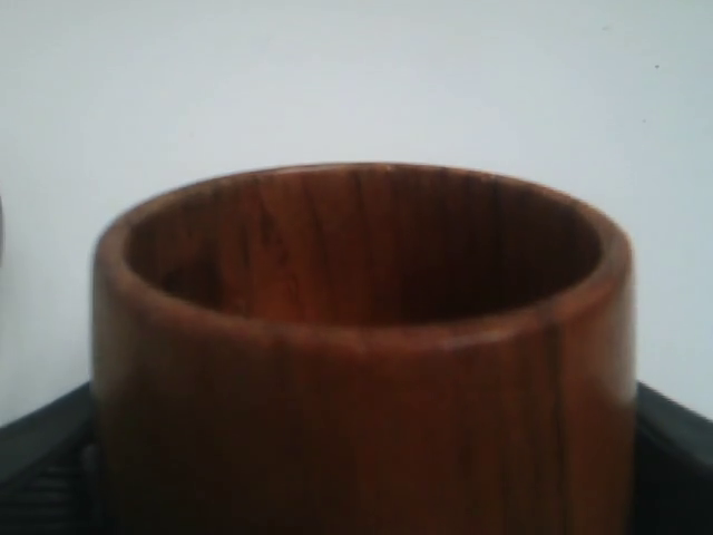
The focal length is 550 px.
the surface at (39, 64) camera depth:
26.7 centimetres.
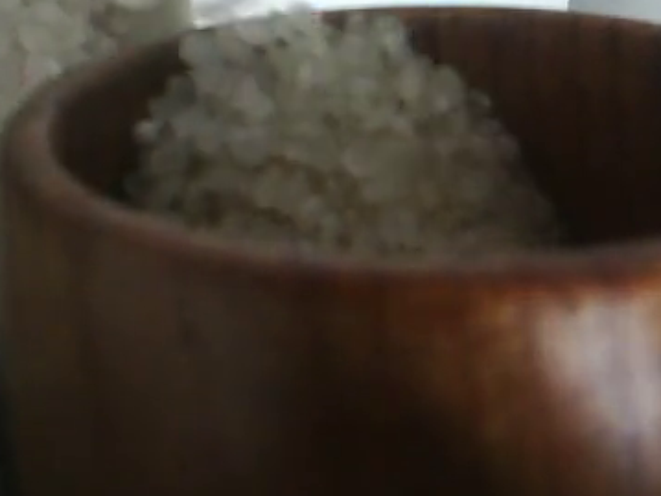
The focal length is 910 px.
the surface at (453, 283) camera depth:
5.4 centimetres.
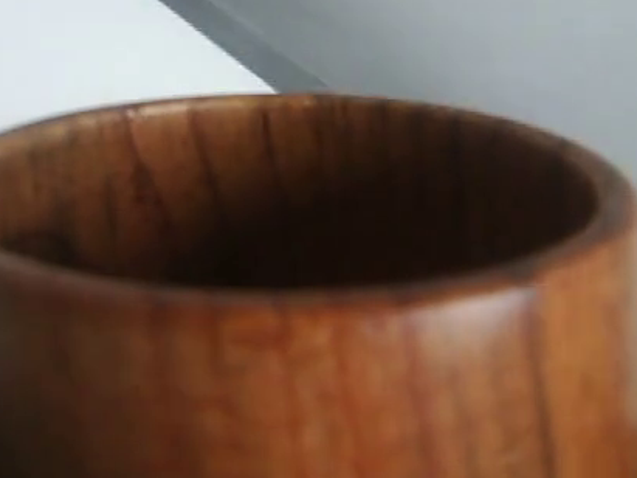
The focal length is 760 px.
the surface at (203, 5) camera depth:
44.3 centimetres.
